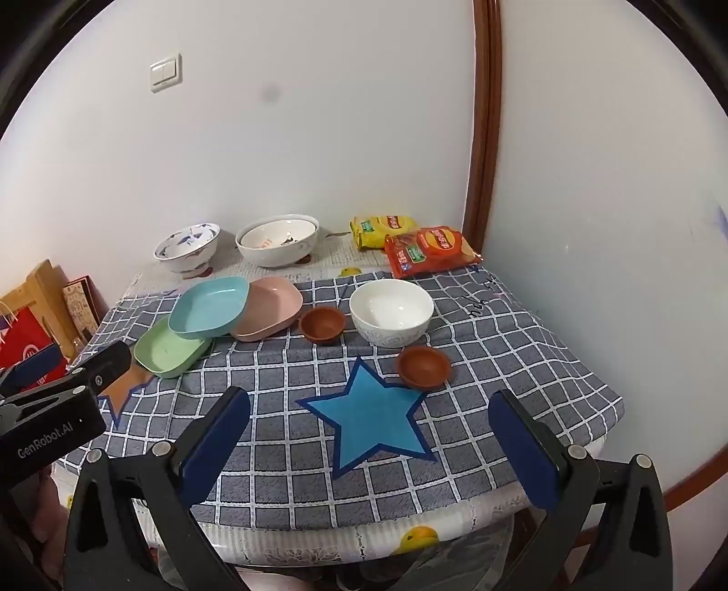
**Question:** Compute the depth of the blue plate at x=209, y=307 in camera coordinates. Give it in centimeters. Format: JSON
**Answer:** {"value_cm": 43.9}

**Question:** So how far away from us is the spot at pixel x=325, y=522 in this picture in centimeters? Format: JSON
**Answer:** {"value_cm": 22.2}

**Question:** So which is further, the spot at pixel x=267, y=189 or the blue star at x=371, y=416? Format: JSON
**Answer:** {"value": "spot at pixel x=267, y=189"}

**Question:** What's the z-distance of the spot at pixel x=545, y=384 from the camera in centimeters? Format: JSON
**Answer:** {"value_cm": 33.9}

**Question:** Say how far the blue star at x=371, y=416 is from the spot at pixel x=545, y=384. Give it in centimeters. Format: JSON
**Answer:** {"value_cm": 25.5}

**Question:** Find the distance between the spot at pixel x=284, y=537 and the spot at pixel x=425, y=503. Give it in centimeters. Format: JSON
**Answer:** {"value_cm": 15.3}

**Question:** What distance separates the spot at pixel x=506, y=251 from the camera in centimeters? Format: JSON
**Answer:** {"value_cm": 68.0}

